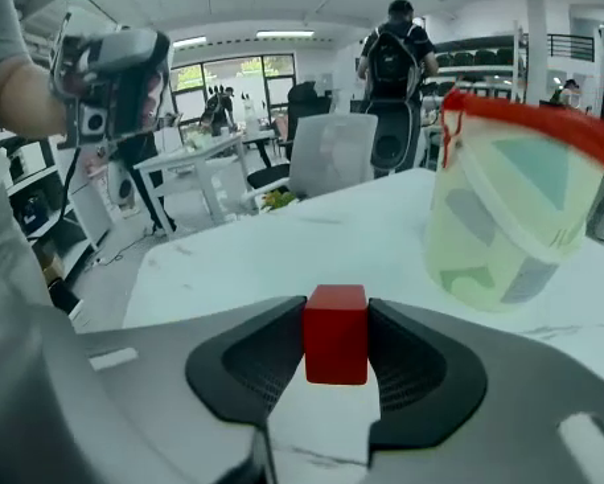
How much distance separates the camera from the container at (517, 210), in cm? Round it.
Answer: 10 cm
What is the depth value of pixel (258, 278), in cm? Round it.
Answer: 27 cm
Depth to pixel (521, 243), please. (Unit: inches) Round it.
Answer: 4 in
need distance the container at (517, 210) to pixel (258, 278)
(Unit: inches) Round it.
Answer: 11 in
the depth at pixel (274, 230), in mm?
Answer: 355 mm
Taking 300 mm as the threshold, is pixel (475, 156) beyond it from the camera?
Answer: No
